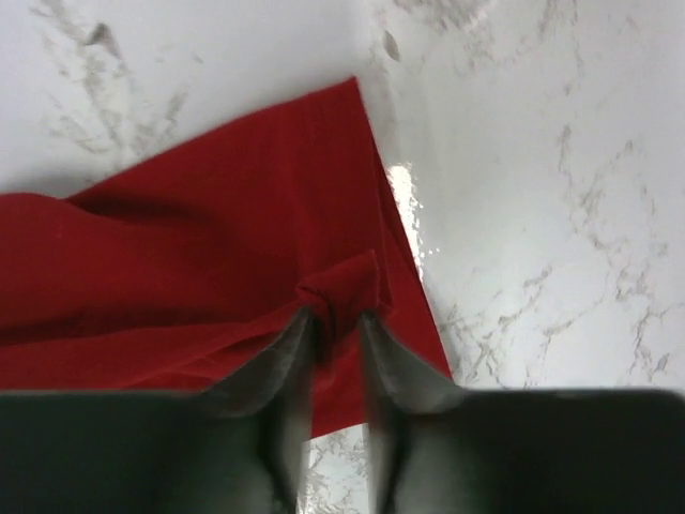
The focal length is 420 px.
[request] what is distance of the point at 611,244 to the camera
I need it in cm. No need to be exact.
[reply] Roughly 21 cm
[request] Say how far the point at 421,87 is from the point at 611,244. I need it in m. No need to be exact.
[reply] Roughly 0.13 m
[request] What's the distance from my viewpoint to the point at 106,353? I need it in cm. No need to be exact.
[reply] Roughly 21 cm
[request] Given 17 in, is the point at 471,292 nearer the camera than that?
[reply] Yes
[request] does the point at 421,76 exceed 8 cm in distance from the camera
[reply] Yes
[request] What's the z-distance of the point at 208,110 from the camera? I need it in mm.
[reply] Roughly 198 mm
